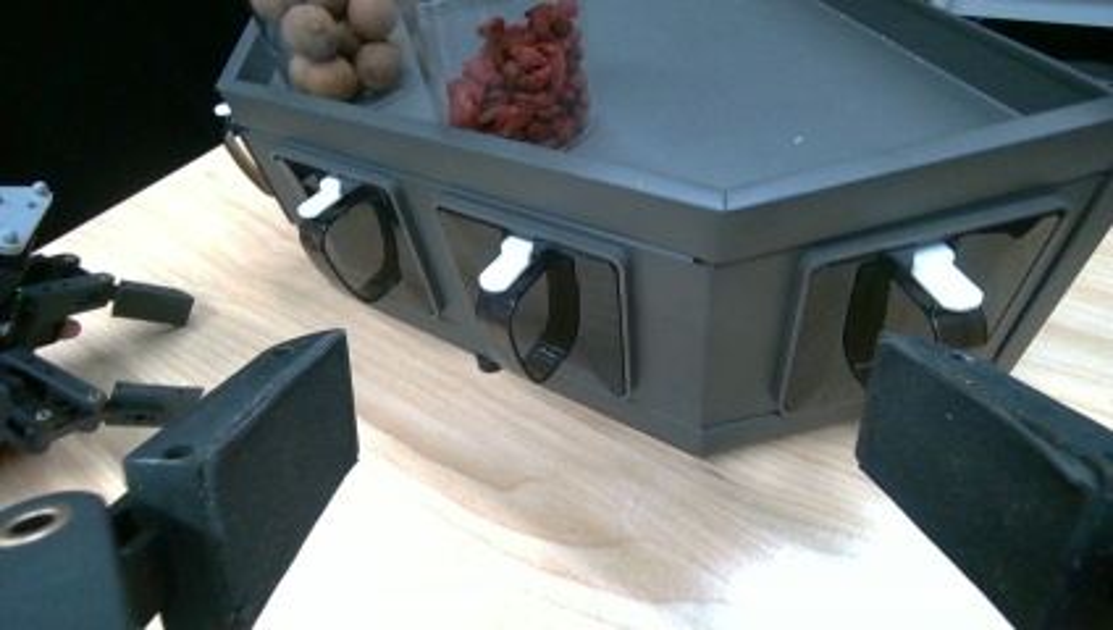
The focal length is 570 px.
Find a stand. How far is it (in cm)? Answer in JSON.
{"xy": [733, 248], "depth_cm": 16.3}
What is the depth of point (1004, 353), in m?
0.229
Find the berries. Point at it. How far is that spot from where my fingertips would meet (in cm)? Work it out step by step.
Where the fingertips would meet: at (600, 348), depth ≈ 11.2 cm
Berries: at (518, 72), depth ≈ 19.8 cm
Ahead = object depth - fingertip depth = 19.8 - 11.2 = 8.6 cm
Right of the fingertips ≈ -2.2 cm
Down from the fingertips ≈ -9.1 cm
Total distance = √(ahead² + right² + down²) = √(8.6² + (-2.2)² + (-9.1)²) = 12.7 cm
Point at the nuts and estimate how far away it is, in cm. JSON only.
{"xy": [326, 45], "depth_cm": 25.2}
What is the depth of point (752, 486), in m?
0.244
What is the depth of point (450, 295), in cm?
27.6
